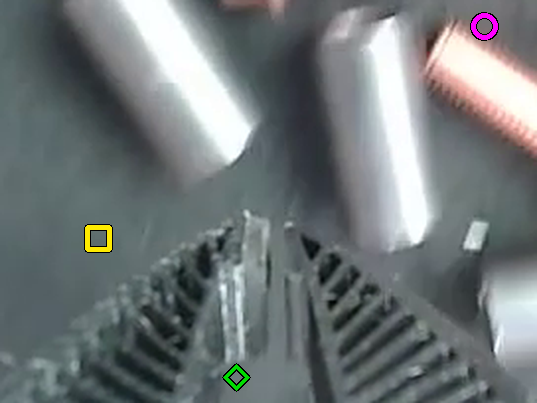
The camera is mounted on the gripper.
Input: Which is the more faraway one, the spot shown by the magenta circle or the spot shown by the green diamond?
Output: It's the spot shown by the green diamond.
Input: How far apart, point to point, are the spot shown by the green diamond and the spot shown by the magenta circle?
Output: ~8.4 centimetres
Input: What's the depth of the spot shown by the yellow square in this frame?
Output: I'd say 17.3 centimetres.
